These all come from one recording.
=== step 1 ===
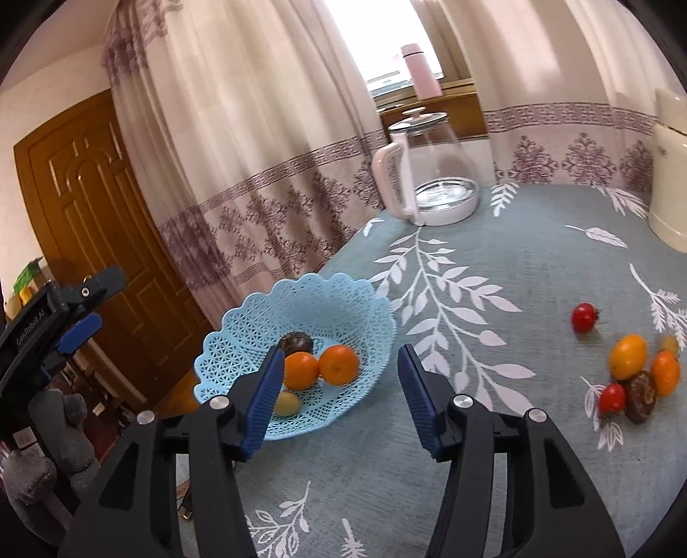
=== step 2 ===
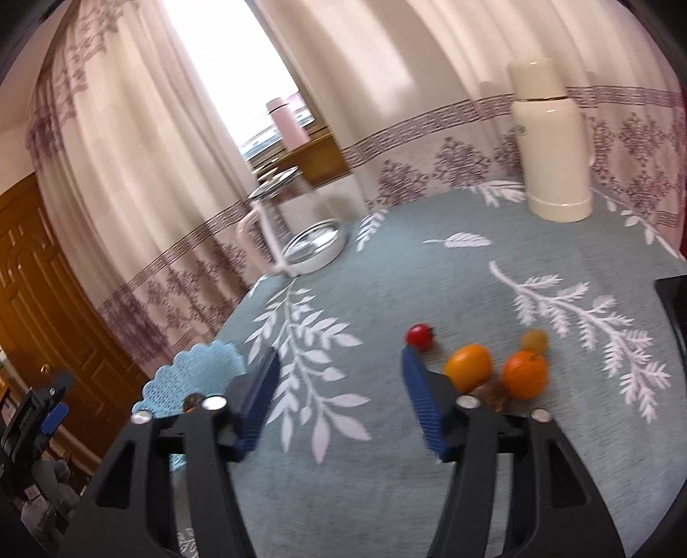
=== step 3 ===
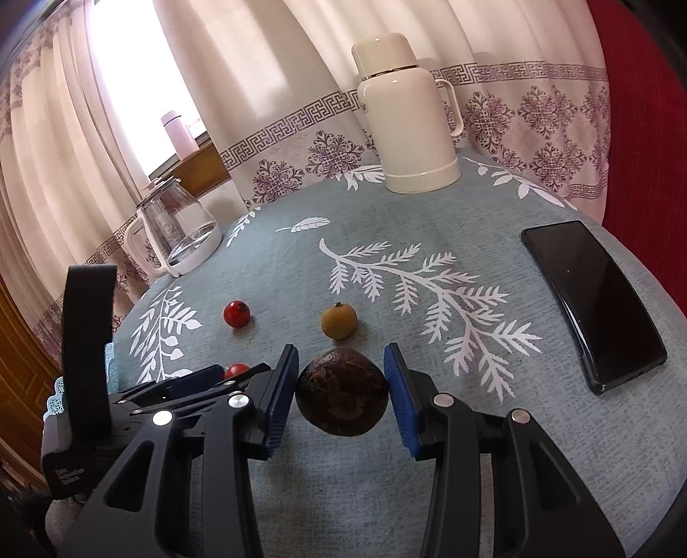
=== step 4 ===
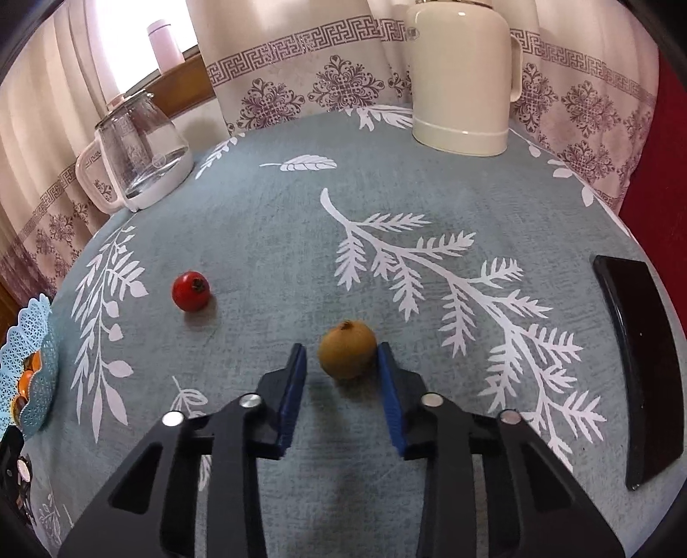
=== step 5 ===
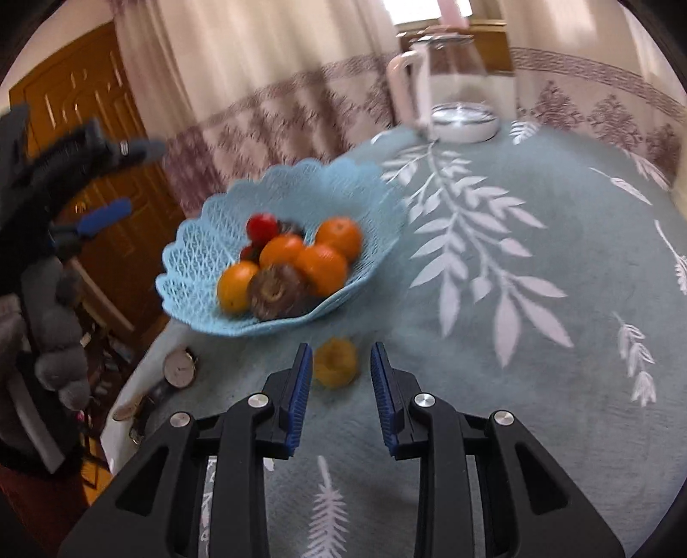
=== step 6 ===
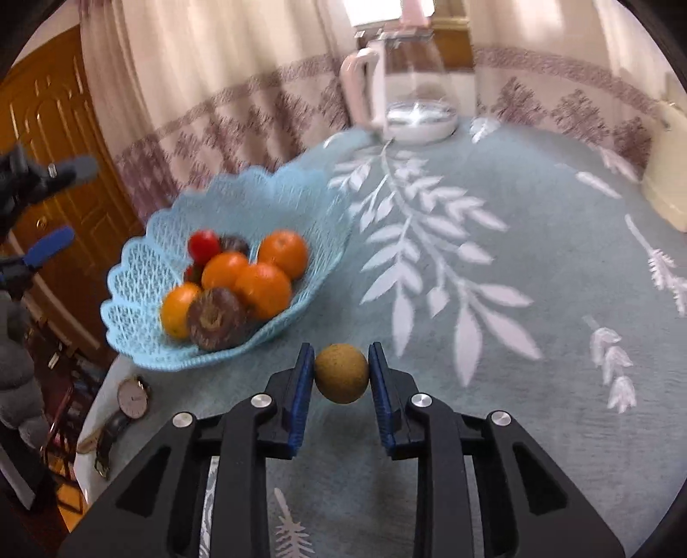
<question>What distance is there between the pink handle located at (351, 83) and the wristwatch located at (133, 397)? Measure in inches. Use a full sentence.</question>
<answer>A straight line from the pink handle located at (351, 83) to the wristwatch located at (133, 397) would be 17.3in long.</answer>
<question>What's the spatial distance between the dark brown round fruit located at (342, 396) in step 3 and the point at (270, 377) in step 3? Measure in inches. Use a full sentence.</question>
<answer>The 3D distance between the dark brown round fruit located at (342, 396) in step 3 and the point at (270, 377) in step 3 comes to 1.2in.</answer>
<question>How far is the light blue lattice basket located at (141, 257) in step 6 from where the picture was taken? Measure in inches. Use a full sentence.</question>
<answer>The estimated depth of the light blue lattice basket located at (141, 257) in step 6 from the camera is 8.0in.</answer>
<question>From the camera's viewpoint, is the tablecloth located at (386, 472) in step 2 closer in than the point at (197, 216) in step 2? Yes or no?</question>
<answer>Yes</answer>
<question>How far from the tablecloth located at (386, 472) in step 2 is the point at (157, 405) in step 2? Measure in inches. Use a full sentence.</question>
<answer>From the point at (157, 405) in step 2 to the tablecloth located at (386, 472) in step 2 it is 13.8in.</answer>
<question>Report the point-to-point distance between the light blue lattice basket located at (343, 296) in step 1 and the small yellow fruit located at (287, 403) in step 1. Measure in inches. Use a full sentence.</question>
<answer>The real-world distance between the light blue lattice basket located at (343, 296) in step 1 and the small yellow fruit located at (287, 403) in step 1 is approximately 5.7in.</answer>
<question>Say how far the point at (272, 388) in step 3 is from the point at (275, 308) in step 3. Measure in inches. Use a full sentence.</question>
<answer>The distance separating the point at (272, 388) in step 3 and the point at (275, 308) in step 3 is roughly 7.6in.</answer>
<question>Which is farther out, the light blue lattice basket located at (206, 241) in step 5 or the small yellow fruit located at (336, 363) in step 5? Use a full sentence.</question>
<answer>Of the light blue lattice basket located at (206, 241) in step 5 and the small yellow fruit located at (336, 363) in step 5, the one farther from the camera is the light blue lattice basket.</answer>
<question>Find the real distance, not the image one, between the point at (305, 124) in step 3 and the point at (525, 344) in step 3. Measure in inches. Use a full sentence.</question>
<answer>The direct distance between the point at (305, 124) in step 3 and the point at (525, 344) in step 3 works out to 23.7in.</answer>
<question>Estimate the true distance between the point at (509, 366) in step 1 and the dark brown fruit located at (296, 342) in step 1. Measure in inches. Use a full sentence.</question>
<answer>Taking depth into account, the point at (509, 366) in step 1 and the dark brown fruit located at (296, 342) in step 1 are 8.7in apart.</answer>
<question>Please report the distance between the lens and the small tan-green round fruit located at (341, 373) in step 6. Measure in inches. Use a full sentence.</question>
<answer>Relative to the camera, the small tan-green round fruit located at (341, 373) in step 6 sits at a depth of 4.2in.</answer>
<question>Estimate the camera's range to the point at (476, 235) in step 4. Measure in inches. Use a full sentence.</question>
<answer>Relative to the camera, the point at (476, 235) in step 4 sits at a depth of 6.6in.</answer>
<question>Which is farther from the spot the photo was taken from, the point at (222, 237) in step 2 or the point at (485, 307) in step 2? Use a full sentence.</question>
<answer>In terms of distance to the camera, between the point at (222, 237) in step 2 and the point at (485, 307) in step 2 the larger belongs to the point at (222, 237) in step 2.</answer>
